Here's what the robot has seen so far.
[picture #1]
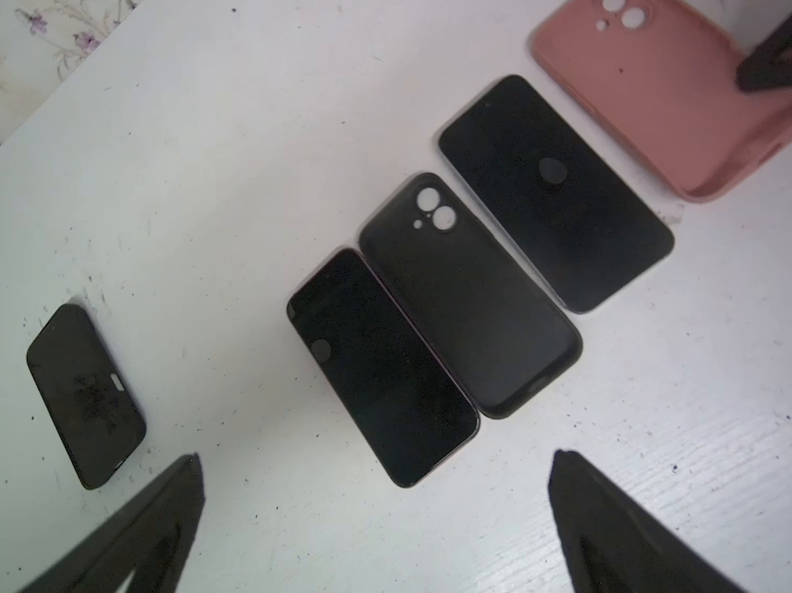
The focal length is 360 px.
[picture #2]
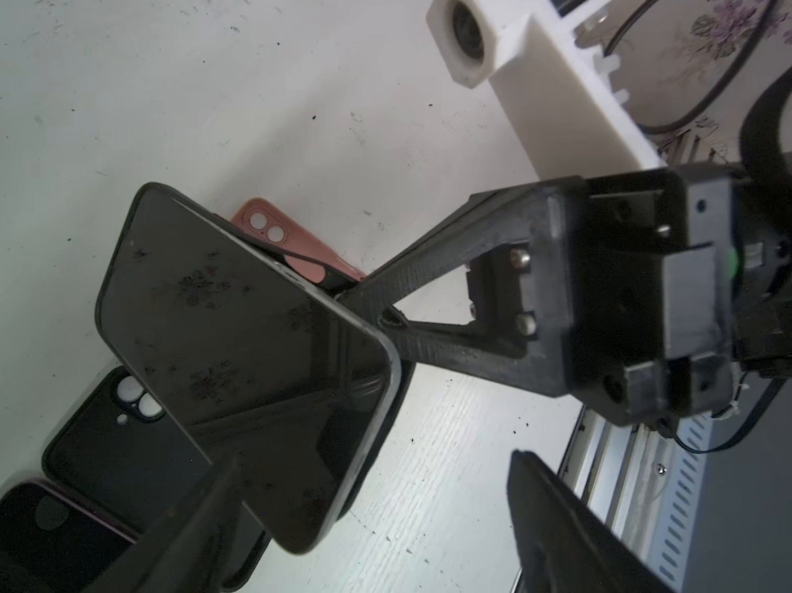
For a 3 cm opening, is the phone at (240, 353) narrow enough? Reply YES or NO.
NO
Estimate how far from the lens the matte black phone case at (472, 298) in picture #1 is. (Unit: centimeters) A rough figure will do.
23 cm
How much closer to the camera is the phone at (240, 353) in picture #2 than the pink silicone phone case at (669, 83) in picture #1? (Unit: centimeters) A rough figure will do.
10 cm
